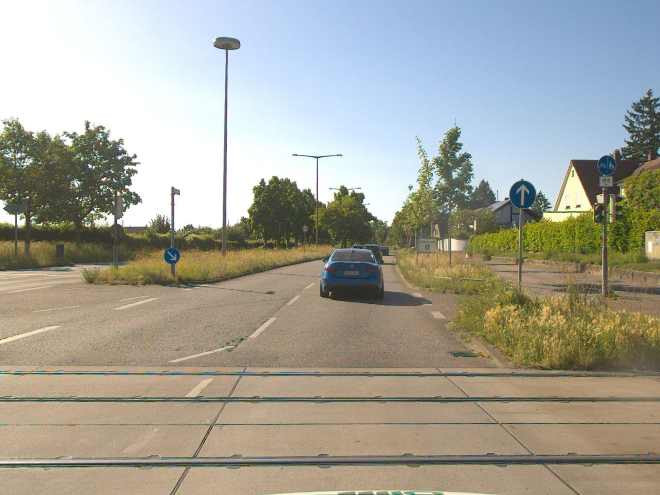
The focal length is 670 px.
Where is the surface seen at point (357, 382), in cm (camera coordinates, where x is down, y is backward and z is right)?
(152, -787, 33)

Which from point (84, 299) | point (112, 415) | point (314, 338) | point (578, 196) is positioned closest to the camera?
point (112, 415)

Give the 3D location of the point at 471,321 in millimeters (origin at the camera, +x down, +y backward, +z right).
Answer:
(1322, -12383, 2655)

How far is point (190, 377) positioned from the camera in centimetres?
816

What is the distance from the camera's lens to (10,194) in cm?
5470

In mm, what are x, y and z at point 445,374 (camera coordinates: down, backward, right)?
(1537, -8411, 1462)

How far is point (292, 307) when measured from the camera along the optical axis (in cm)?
1683

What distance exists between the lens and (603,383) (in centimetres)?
791

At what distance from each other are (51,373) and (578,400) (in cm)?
624

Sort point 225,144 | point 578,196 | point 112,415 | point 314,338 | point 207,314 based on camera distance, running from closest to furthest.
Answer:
point 112,415
point 314,338
point 207,314
point 225,144
point 578,196

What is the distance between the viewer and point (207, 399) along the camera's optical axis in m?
6.96

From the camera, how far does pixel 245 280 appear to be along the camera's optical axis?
27785 millimetres

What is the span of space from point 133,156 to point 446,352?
6252 cm

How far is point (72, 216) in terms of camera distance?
6262cm

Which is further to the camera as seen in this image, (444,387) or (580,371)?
(580,371)

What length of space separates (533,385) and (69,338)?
757 centimetres

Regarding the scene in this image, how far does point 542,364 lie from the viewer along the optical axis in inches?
353

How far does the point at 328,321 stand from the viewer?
1408 centimetres

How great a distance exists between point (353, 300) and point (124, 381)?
1165 cm

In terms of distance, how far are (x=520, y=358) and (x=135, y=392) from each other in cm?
509

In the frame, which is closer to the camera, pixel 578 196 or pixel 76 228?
pixel 578 196

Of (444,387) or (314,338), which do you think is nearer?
(444,387)

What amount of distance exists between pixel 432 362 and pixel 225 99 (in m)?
30.4
